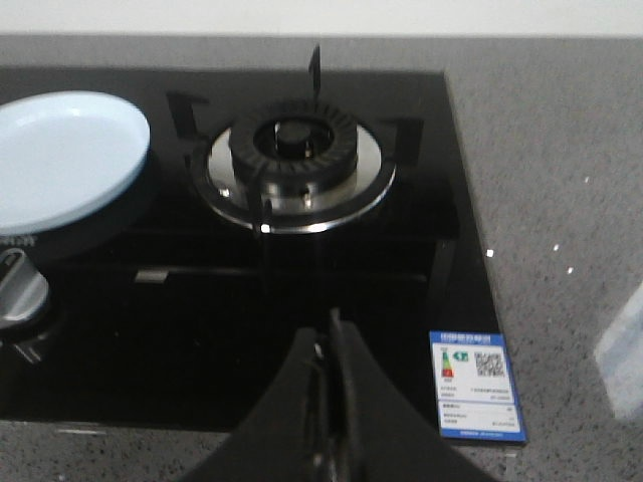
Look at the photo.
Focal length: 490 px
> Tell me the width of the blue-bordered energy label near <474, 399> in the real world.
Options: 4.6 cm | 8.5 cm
4.6 cm
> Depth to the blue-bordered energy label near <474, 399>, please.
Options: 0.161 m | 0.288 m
0.288 m
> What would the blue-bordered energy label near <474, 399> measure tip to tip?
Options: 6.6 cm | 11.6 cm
6.6 cm
